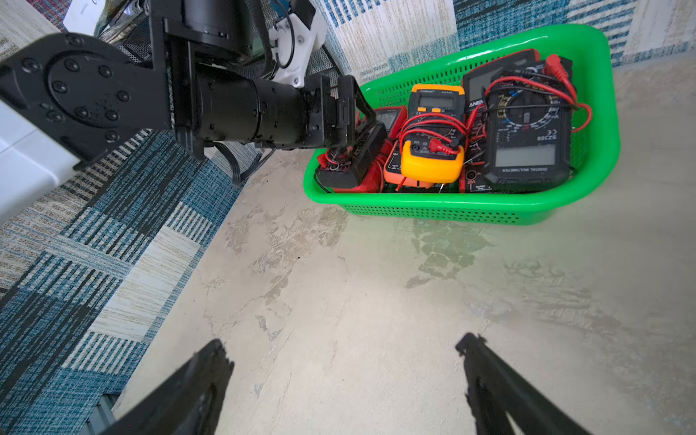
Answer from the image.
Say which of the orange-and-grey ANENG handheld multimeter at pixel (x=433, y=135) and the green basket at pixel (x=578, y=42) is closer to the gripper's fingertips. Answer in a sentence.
Weighing the orange-and-grey ANENG handheld multimeter at pixel (x=433, y=135) against the green basket, the one closer to the hand is the orange-and-grey ANENG handheld multimeter.
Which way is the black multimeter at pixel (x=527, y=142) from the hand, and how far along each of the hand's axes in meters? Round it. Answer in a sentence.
My fingers reach the black multimeter at pixel (x=527, y=142) once I move 0.17 m to the right, 0.04 m up and 0.17 m forward.
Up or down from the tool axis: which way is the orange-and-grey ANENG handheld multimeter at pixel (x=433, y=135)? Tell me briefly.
Go up.
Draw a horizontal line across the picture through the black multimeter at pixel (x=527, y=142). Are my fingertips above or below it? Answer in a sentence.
The fingertips appear below the black multimeter at pixel (x=527, y=142) in the picture.
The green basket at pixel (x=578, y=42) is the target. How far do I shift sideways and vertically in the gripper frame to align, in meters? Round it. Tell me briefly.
Go 0.28 m to the right and 0.13 m up.
